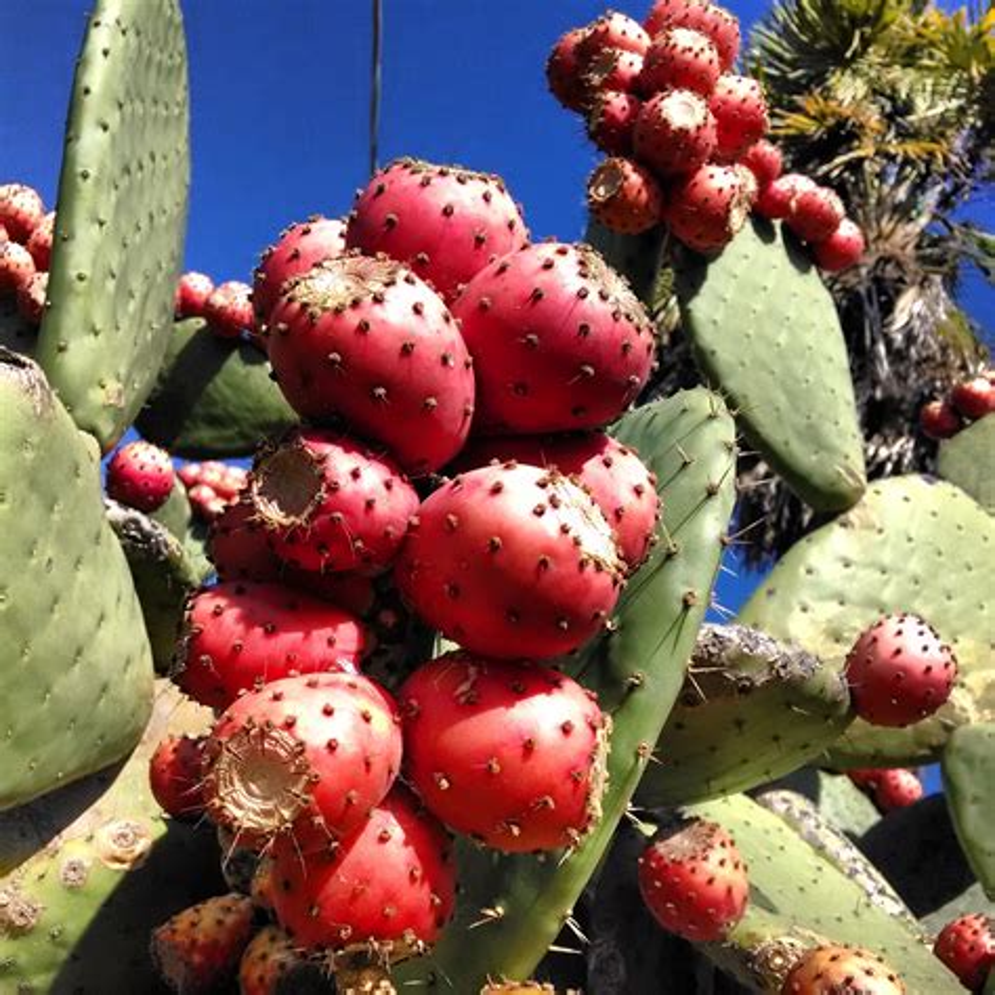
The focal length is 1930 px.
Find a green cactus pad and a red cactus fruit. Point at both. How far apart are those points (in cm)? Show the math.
Green cactus pad: at (620, 687), depth ≈ 70.9 cm
Red cactus fruit: at (511, 563), depth ≈ 61.4 cm
Difference in the image plane ≈ 6.4 cm
Depth difference = 70.9 - 61.4 = 9.5 cm
Total distance = sqrt(difference in the image plane^2 + depth difference^2) = sqrt(6.4^2 + 9.5^2) = 11.5 cm
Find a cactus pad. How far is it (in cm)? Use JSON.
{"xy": [777, 360], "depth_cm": 130.5}
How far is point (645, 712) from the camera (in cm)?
70.8
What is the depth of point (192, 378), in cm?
153.7
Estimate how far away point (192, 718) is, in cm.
109.3
